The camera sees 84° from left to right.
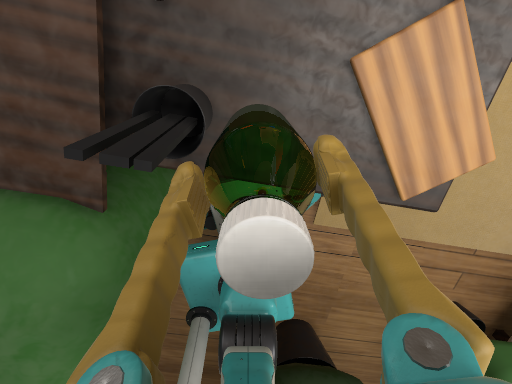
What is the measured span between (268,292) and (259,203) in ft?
0.105

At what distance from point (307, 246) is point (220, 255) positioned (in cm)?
2.9

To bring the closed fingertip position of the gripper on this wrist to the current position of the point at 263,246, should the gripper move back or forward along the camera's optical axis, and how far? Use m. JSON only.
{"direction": "back", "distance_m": 0.082}

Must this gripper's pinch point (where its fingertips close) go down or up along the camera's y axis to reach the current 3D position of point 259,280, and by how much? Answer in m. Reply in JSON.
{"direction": "down", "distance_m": 0.042}

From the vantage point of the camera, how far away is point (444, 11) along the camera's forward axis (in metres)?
0.476

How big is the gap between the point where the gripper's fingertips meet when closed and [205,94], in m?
0.409

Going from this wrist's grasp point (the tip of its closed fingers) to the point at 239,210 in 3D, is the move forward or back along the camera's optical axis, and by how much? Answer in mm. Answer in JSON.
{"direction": "back", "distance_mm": 76}

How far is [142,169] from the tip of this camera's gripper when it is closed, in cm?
13.3

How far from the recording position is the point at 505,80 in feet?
4.431

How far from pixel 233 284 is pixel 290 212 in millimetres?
32

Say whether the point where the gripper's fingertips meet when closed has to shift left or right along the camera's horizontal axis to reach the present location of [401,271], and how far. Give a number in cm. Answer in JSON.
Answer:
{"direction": "right", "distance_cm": 4.1}

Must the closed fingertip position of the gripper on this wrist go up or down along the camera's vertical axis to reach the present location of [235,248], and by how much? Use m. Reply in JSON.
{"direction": "down", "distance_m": 0.030}

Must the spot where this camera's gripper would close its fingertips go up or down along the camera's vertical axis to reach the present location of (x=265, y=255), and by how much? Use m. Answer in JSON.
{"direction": "down", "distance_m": 0.032}

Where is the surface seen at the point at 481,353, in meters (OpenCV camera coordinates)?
(0.050, 0.036, 0.064)

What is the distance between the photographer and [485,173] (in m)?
1.538

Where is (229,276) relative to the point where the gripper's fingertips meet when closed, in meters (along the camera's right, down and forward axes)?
(-0.011, 0.040, -0.077)

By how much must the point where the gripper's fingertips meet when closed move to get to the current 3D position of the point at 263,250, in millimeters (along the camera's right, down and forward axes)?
(0, 31, -81)

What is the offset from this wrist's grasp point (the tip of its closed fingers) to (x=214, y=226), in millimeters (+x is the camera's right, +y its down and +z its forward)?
(-178, 157, 1030)

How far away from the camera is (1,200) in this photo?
1.766ft

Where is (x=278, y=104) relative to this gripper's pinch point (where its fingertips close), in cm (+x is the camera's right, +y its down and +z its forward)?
(4.1, -15.6, 36.9)
